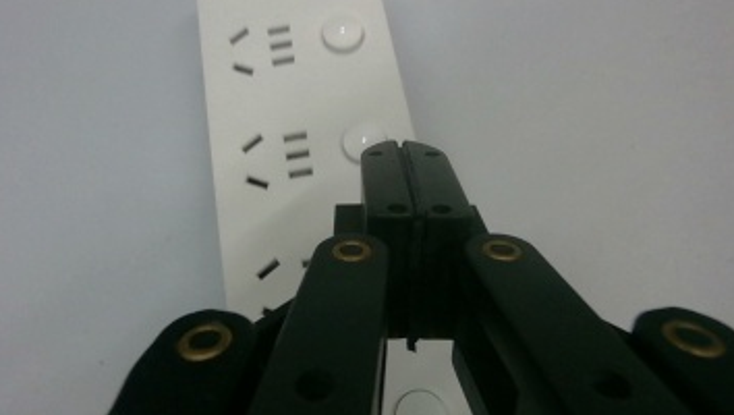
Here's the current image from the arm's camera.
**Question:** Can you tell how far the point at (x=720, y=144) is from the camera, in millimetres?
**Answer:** 179

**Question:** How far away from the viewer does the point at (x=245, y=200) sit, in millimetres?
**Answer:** 149

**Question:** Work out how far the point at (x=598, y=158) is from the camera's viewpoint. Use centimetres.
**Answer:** 17.9

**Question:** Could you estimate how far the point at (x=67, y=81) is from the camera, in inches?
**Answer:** 7.6

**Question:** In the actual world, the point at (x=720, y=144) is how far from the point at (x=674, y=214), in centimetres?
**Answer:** 3.8

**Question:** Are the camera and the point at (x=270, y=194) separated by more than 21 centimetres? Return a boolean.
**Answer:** false

